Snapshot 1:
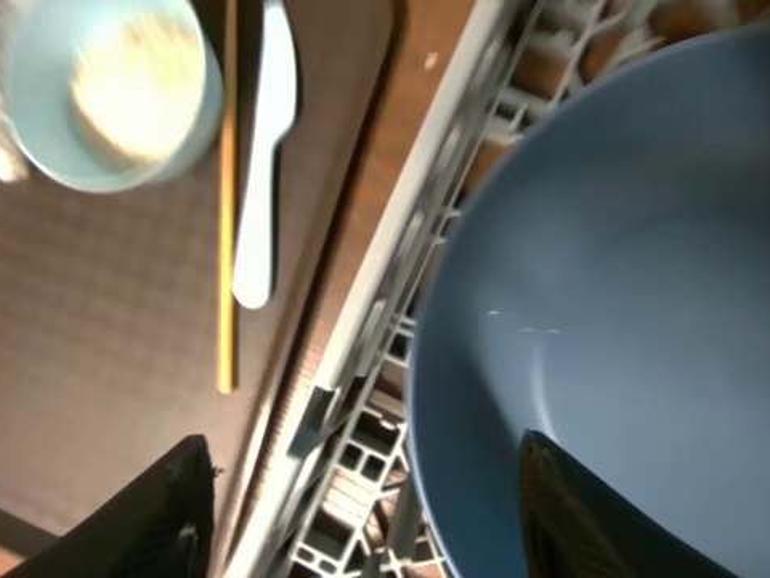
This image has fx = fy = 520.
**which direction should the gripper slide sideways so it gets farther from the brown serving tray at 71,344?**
right

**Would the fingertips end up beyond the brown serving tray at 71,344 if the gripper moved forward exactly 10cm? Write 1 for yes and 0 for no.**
0

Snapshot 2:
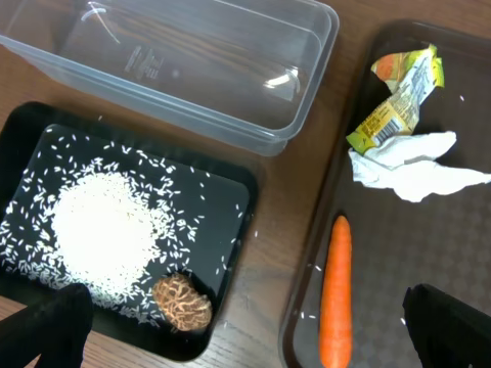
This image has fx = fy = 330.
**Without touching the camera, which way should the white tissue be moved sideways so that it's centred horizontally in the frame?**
left

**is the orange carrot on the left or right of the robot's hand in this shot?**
right

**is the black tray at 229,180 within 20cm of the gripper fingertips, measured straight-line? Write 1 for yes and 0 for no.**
0

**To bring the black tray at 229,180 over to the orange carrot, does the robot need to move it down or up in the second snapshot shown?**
down

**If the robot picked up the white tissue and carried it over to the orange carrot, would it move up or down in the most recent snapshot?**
down

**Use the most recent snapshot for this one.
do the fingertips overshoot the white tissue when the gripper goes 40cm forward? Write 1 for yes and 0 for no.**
1

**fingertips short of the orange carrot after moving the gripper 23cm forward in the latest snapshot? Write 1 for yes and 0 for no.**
0

